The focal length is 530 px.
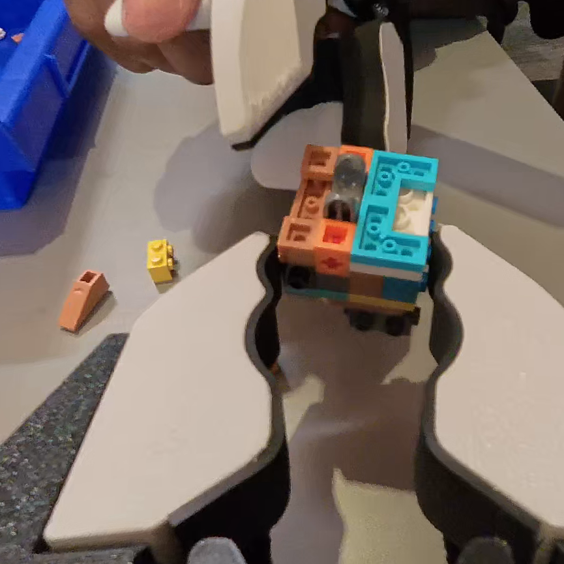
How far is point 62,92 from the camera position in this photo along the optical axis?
281 mm

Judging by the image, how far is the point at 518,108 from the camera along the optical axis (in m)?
0.295

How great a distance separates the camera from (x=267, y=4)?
0.363 feet

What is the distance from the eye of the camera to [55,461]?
0.248ft

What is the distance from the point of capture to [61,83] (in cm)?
27.7

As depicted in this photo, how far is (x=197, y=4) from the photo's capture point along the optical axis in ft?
0.413

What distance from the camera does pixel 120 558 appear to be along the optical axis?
63mm

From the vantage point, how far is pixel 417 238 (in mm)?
111

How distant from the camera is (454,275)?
0.103 meters
